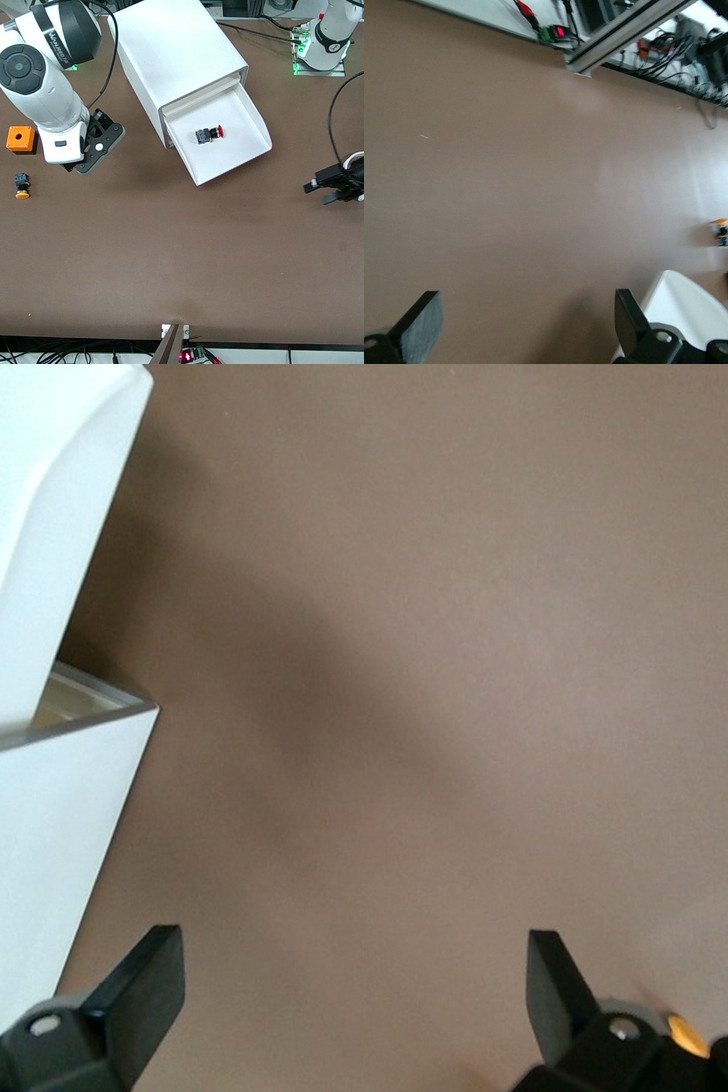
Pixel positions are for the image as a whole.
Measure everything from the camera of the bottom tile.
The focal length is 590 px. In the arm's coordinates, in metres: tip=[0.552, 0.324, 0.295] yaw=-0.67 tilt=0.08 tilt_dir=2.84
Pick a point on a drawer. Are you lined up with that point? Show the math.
Drawer: at (25, 546)
Going straight down, the gripper lands at: (411, 750)
Offset right in the picture: about -0.165 m
Offset up in the picture: about 0.129 m
Picture right, in the arm's axes = (cos(yaw), sin(yaw)) = (cos(-0.67), sin(-0.67)) = (0.784, -0.621)
Picture up, in the arm's axes = (-sin(yaw), cos(yaw)) = (0.621, 0.784)
Move = offset right * picture right + offset up * picture up = -0.165 * (0.784, -0.621) + 0.129 * (0.621, 0.784) = (-0.049, 0.204) m
Goal = tip + move = (0.552, 0.324) + (-0.049, 0.204) = (0.503, 0.528) m
Distance to move = sqrt((-0.049)^2 + 0.204^2) = 0.210 m
Lined up (within 0.02 m)? 0.210 >= 0.02, so no
